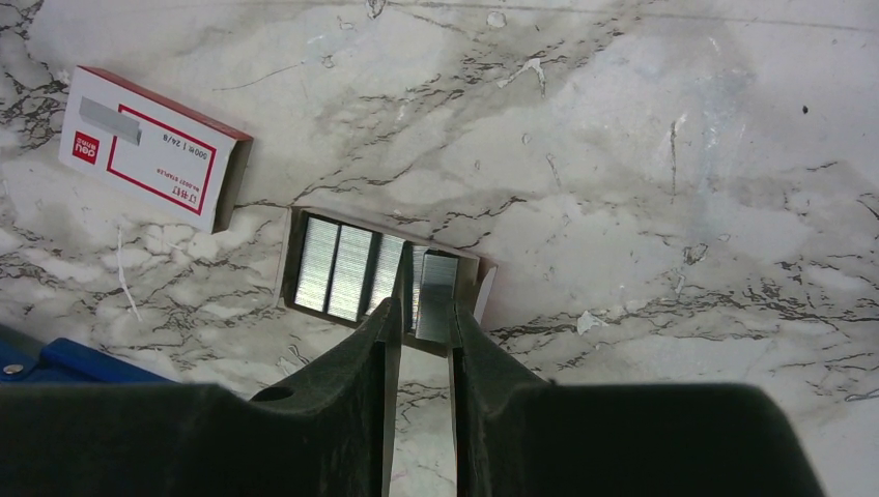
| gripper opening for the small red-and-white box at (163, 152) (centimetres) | 4.0 |
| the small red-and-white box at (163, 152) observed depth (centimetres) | 16.6 |
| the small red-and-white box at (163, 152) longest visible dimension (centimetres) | 7.1 |
